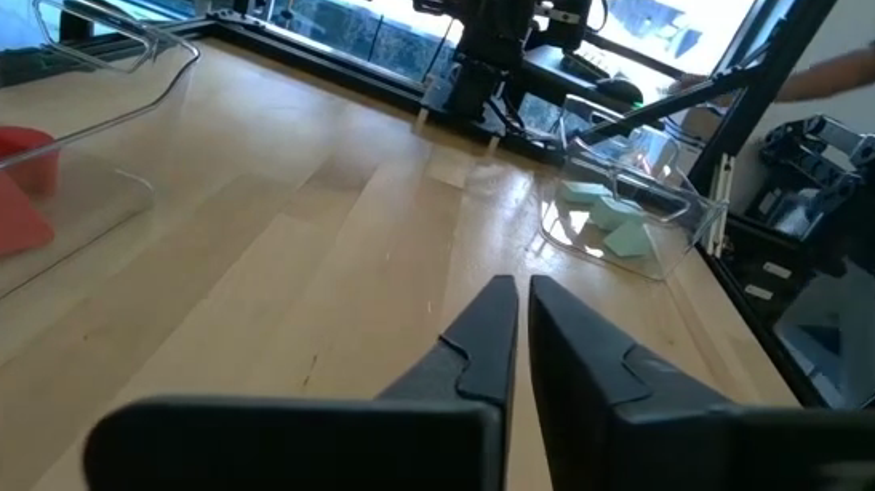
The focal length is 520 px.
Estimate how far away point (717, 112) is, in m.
0.76
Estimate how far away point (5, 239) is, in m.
0.28
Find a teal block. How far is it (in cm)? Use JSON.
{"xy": [629, 243], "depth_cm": 58.3}
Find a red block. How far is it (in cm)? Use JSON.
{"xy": [7, 141], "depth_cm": 30.6}
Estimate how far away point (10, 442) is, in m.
0.20
